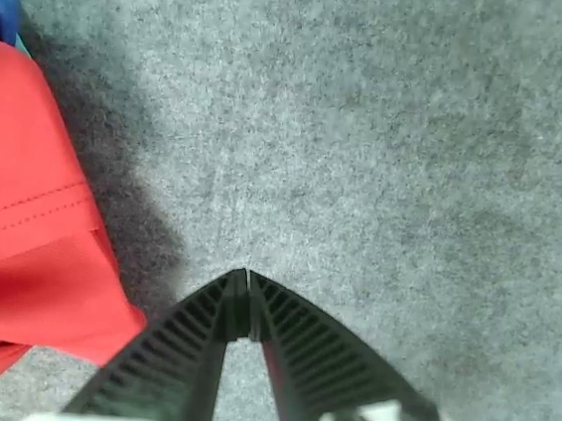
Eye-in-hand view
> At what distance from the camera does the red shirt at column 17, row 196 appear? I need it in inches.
5.8 inches.
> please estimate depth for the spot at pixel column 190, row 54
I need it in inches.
7.7 inches.
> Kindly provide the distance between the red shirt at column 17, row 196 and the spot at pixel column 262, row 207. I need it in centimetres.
10.5 centimetres.
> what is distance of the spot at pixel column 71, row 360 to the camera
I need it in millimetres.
242 millimetres.
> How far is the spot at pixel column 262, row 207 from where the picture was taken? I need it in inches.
8.6 inches.
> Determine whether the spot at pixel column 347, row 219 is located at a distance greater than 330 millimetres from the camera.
No.
